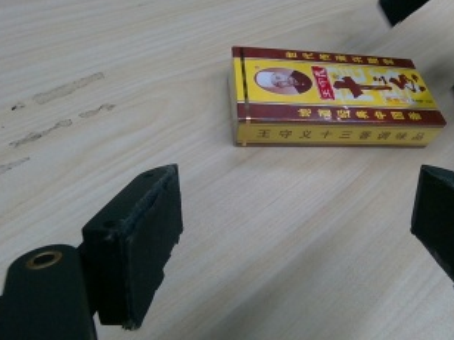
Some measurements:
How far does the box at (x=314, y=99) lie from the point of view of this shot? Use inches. 7.0in from the camera.
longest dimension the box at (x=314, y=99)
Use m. Looks like 0.121m.
